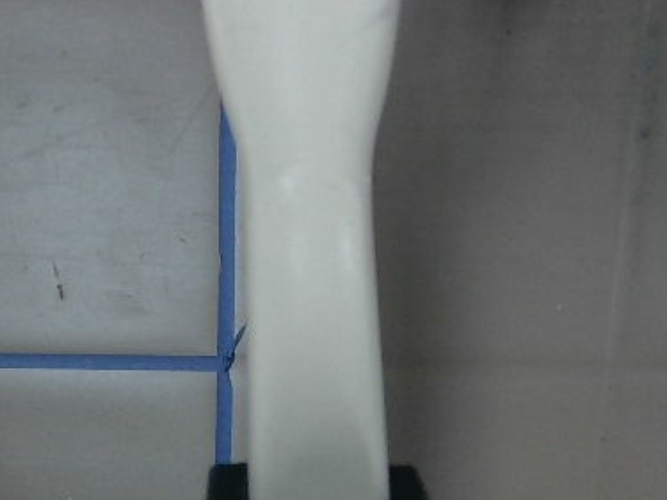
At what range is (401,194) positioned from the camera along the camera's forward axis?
1.646 ft

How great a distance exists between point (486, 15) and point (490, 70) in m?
0.032

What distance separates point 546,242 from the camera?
0.514 metres

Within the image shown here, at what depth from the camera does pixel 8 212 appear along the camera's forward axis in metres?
0.486

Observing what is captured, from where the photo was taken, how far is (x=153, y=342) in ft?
1.675

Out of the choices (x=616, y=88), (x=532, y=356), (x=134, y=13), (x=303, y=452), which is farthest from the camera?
(x=532, y=356)

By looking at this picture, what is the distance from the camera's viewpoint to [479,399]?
534mm

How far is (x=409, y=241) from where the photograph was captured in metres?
0.508

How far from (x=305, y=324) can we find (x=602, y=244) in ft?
1.332

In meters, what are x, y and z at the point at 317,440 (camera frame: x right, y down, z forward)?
(-0.003, 0.033, 0.146)

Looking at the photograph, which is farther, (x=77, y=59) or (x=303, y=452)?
(x=77, y=59)

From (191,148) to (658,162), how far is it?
0.915 feet

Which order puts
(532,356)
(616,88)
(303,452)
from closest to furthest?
(303,452), (616,88), (532,356)

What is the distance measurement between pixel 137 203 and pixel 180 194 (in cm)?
2.7

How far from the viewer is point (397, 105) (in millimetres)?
490

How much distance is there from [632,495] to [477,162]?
0.242 meters

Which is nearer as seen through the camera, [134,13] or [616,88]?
[134,13]

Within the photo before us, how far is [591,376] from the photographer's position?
53.6 cm

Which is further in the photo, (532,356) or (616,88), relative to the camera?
(532,356)

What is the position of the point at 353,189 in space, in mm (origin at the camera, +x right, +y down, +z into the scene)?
(3, -11, 149)

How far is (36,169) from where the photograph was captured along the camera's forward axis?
482mm

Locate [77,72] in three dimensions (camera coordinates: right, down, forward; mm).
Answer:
(-150, -105, 471)

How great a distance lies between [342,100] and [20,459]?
455 mm
